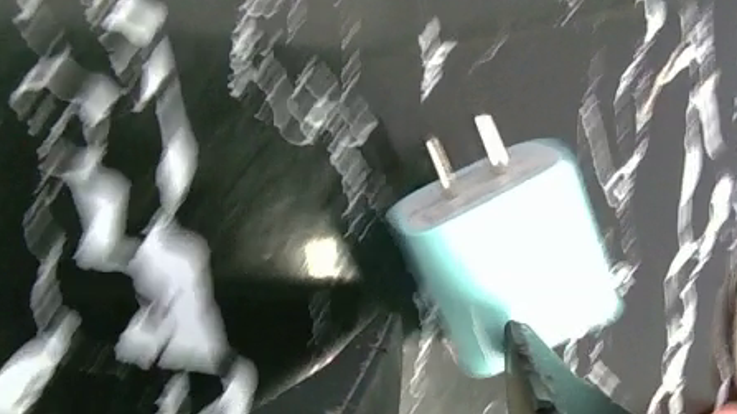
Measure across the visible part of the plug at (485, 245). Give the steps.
True size ~ 4.5 cm
Edge pixels: (416, 277), (589, 199)
Size in pixels = sqrt((589 - 416)**2 + (277 - 199)**2) = 190 px
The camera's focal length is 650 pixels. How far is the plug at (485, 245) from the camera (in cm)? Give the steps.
Depth = focal length * true size / size in pixels = 650 * 4.5 / 190 = 15.4 cm
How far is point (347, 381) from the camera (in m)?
0.100
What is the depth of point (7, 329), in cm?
10.9
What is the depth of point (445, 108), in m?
0.166
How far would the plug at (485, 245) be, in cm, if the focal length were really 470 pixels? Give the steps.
Depth = focal length * true size / size in pixels = 470 * 4.5 / 190 = 11.1 cm
